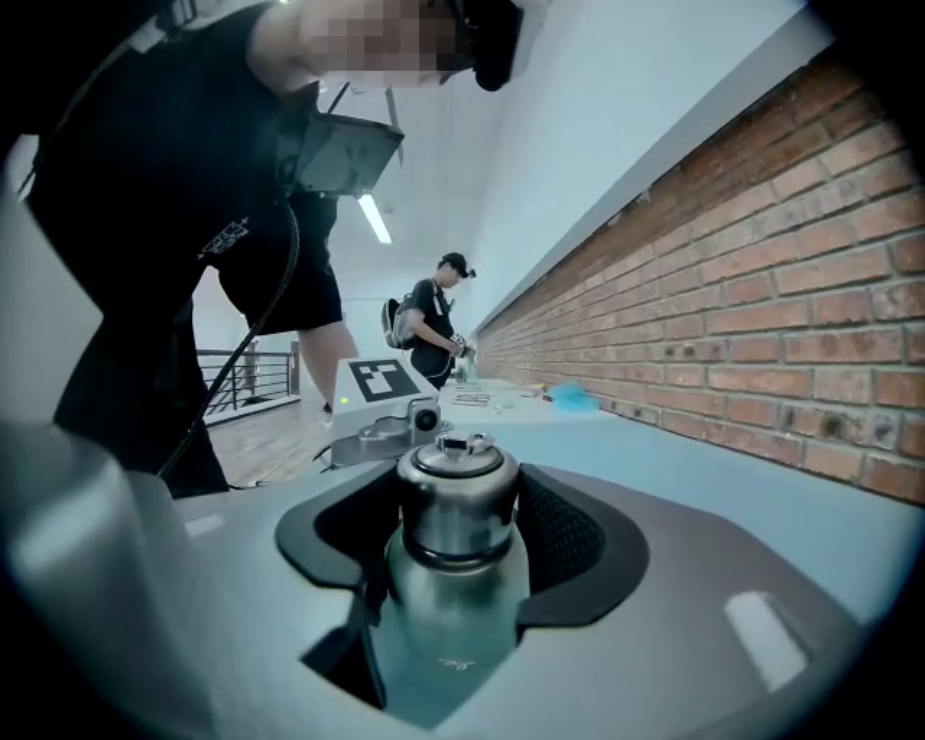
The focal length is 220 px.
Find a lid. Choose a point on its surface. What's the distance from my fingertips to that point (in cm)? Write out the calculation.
Where the fingertips would meet: pixel (447, 468), depth: about 10.7 cm
Lid: pixel (473, 455), depth: about 8.6 cm
Ahead = object depth - fingertip depth = 8.6 - 10.7 = -2.1 cm
Right of the fingertips: about 1.2 cm
Down from the fingertips: about -1.6 cm
Distance = sqrt(ahead^2 + right^2 + down^2) = sqrt((-2.1)^2 + 1.2^2 + (-1.6)^2) = 2.9 cm
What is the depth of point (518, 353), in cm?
167.3
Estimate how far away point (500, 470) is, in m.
0.082
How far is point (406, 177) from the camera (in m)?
2.037
